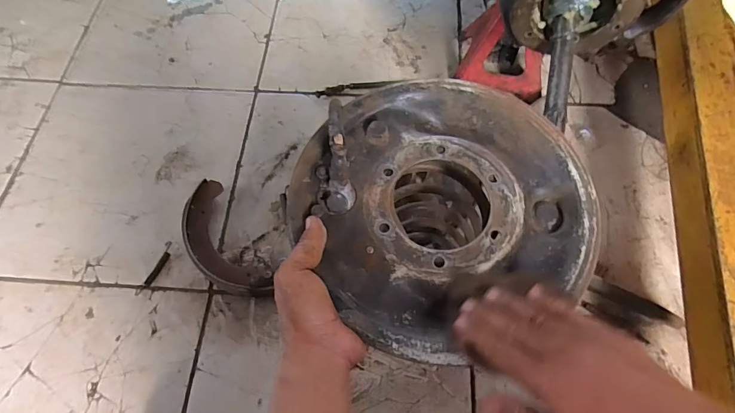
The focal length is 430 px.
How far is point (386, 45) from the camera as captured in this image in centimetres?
88.1

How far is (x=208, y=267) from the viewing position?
2.196 ft

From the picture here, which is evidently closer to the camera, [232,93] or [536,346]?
[536,346]

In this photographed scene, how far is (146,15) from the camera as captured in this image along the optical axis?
90.7cm

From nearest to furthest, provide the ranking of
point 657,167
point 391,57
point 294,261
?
point 294,261 → point 657,167 → point 391,57

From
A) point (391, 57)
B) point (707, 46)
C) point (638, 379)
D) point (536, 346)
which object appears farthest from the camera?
point (391, 57)

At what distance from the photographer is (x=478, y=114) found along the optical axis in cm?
43.9

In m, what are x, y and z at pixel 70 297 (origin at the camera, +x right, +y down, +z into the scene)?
(-0.468, 0.144, 0.674)

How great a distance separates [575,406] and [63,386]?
2.246ft

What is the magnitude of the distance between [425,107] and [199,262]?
0.435 meters

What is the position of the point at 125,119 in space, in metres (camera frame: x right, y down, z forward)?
(-0.457, -0.164, 0.808)

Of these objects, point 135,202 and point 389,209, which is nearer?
point 389,209

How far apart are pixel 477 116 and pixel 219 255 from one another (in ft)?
1.515

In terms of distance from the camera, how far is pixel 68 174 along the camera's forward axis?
76.9 centimetres

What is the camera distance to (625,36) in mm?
543

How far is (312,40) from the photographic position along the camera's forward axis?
0.889 metres

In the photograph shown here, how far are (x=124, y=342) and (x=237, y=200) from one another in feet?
0.907

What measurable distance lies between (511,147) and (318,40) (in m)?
0.594

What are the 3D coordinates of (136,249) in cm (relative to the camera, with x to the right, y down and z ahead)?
(-37.4, 6.9, 69.2)

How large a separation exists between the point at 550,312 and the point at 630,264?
1.492 feet

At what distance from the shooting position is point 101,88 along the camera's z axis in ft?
2.758

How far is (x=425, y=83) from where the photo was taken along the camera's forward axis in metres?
0.435

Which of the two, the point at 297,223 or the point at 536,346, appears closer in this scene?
the point at 536,346
